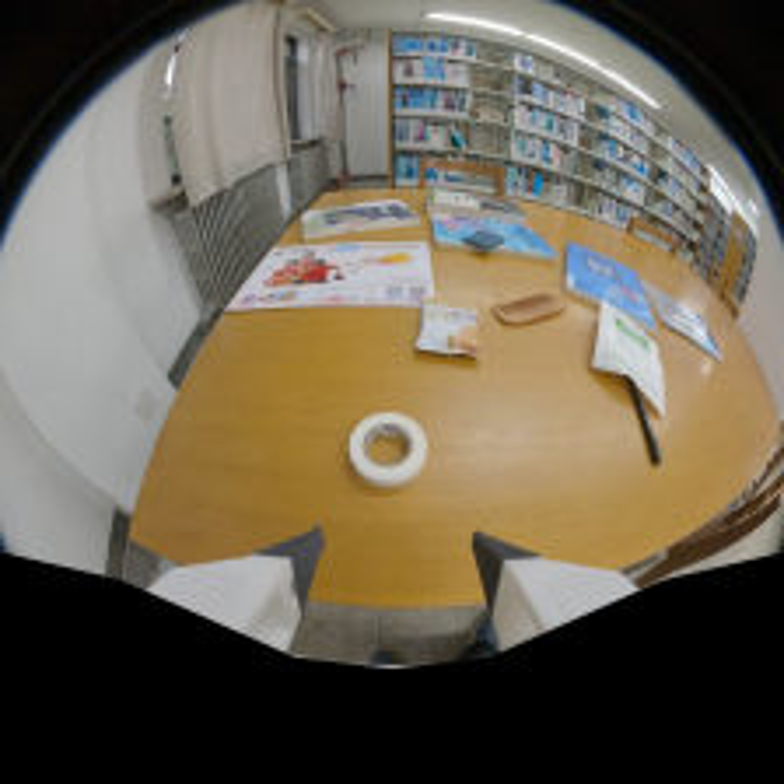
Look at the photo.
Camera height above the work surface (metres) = 0.238
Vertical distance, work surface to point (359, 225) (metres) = 0.016
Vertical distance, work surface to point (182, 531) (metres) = 0.000
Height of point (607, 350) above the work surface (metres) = 0.019
